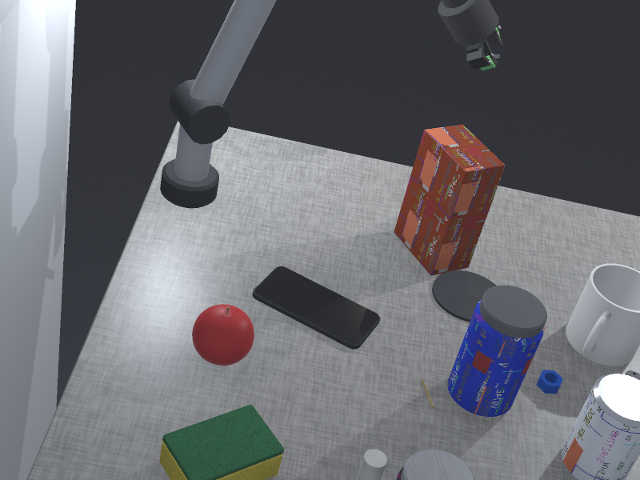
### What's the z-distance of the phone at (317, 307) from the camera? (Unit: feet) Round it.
4 ft

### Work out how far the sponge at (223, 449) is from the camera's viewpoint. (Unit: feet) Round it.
3 ft

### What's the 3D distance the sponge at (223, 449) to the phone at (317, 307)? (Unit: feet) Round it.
1 ft

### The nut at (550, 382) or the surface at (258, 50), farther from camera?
The surface at (258, 50)

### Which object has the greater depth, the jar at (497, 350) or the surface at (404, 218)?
The surface at (404, 218)

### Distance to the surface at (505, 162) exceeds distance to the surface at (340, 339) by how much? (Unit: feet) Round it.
7 ft

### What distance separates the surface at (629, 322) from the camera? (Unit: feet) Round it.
4 ft

